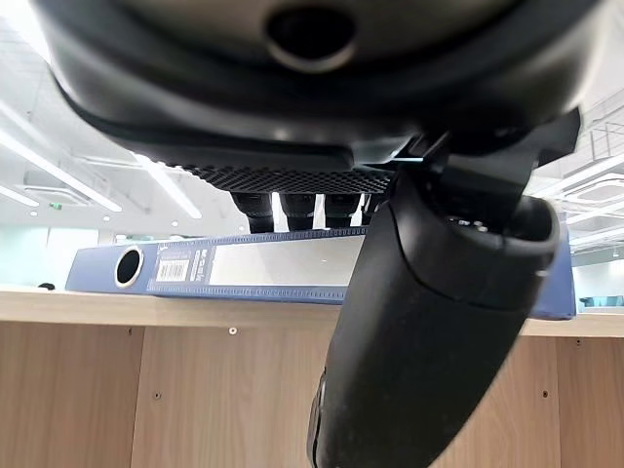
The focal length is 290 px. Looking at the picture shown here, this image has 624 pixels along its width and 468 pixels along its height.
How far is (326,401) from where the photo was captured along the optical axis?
83mm

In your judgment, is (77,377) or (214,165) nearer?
(214,165)

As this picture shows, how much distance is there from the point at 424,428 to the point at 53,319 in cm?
16.6

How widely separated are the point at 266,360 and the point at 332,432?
0.350m

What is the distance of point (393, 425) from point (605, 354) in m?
0.503

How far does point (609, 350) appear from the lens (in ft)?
1.306

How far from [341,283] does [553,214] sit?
63 millimetres

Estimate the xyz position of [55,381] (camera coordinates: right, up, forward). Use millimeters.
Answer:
(-243, -121, 264)

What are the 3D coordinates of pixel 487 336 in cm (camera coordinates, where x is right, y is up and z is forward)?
(3.5, -1.9, 6.3)

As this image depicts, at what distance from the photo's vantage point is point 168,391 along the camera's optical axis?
39.1 centimetres

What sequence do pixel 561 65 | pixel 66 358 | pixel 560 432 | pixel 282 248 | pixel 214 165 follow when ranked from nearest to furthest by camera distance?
1. pixel 561 65
2. pixel 214 165
3. pixel 282 248
4. pixel 66 358
5. pixel 560 432

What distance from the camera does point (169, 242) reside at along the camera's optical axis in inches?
6.58

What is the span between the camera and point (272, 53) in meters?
0.048

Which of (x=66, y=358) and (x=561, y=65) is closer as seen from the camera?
(x=561, y=65)

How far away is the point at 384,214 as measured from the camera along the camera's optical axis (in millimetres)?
69

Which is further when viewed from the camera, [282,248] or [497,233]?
[282,248]

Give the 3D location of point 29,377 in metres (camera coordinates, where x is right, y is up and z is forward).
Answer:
(-0.242, -0.108, 0.240)

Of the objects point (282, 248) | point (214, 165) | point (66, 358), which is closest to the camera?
point (214, 165)

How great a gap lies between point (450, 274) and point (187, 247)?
137mm

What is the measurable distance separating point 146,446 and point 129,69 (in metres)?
0.482

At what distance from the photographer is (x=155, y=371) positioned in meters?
0.391

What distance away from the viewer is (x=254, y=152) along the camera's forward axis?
2.45 inches

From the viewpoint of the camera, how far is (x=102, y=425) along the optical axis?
12.70 inches
